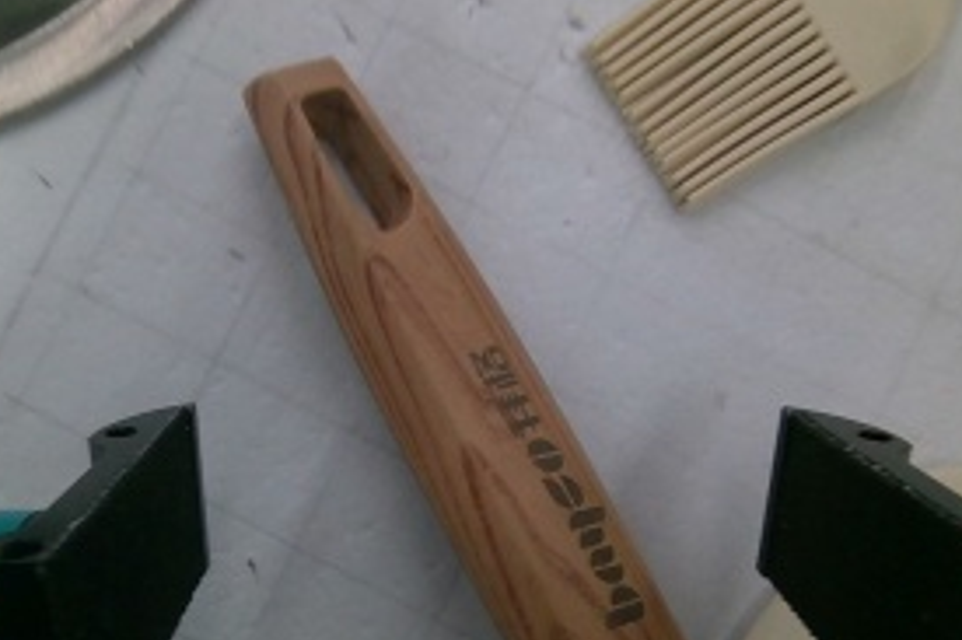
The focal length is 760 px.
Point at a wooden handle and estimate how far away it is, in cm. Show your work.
Pixel: (519, 498)
Edges: (432, 497), (564, 426)
Apparent size = √((564 − 432)² + (497 − 426)²) = 150 px
Actual size ≈ 2.0 cm
Distance = focal length × actual size ÷ apparent size = 760 × 2.0 ÷ 150 = 10.1 cm
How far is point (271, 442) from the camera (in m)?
0.117
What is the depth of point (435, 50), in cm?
11.7
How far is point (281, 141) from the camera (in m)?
0.105
